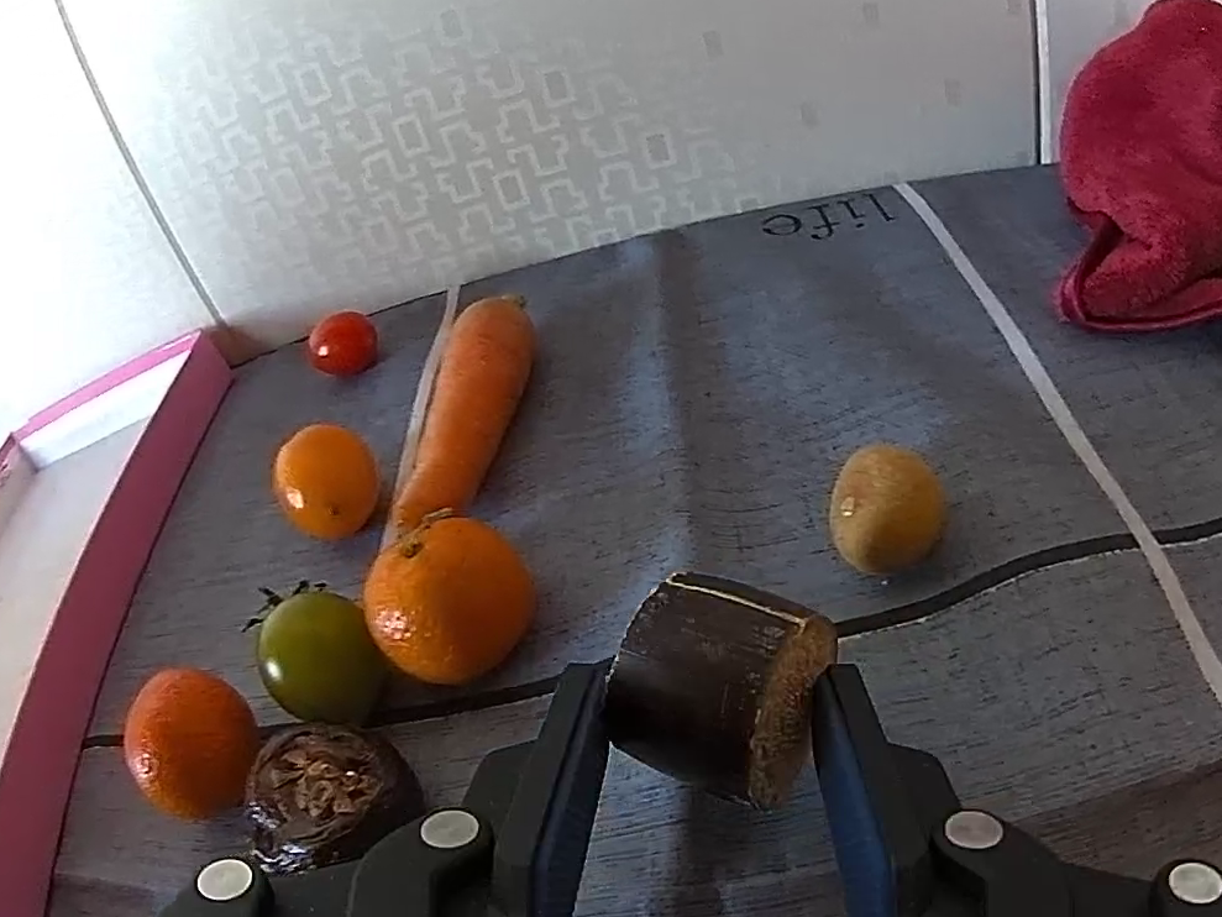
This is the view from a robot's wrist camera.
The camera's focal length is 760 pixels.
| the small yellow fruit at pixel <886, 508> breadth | 2.5 cm |
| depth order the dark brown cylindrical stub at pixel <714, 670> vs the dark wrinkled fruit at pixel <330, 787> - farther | The dark wrinkled fruit |
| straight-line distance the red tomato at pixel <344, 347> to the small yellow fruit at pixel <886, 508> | 22.4 cm |
